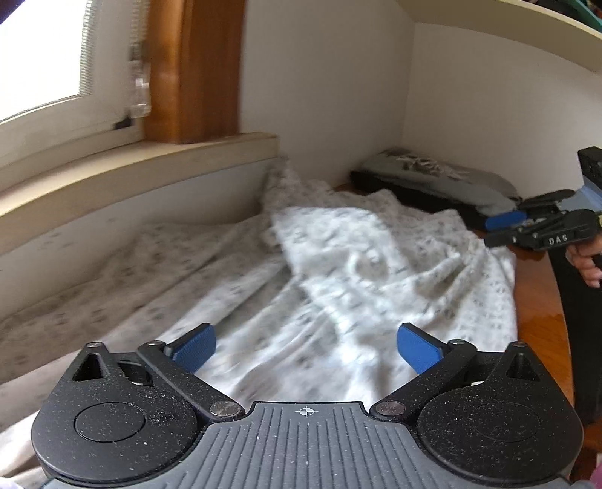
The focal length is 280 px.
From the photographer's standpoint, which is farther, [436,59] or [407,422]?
[436,59]

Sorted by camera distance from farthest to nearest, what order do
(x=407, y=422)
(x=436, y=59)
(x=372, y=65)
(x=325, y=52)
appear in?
1. (x=436, y=59)
2. (x=372, y=65)
3. (x=325, y=52)
4. (x=407, y=422)

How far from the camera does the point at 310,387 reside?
0.151m

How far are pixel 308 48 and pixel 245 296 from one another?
33.8 centimetres

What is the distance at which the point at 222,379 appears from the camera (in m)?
0.147

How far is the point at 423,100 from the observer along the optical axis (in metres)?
0.648

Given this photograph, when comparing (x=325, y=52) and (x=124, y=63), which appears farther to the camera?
(x=325, y=52)

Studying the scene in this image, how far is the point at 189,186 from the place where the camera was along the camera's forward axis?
0.898 feet

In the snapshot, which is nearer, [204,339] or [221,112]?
[204,339]

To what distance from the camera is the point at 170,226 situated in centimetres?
25.6

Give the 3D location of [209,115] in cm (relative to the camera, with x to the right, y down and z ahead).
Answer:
(-9.3, -13.0, 25.5)

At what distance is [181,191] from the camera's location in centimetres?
26.9

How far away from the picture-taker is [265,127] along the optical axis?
1.077ft

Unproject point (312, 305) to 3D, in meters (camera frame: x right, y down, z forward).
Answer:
(0.008, 0.046, 0.211)

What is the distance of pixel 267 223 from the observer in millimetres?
311

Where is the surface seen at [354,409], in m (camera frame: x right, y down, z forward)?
(0.013, 0.040, 0.060)

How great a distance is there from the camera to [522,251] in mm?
340

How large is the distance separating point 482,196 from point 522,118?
345 mm

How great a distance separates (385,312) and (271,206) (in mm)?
171

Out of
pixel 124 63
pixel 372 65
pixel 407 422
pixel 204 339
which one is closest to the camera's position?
pixel 407 422

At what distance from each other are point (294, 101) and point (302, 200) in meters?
0.149

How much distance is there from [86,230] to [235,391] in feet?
0.622

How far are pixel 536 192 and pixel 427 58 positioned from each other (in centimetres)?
45.8
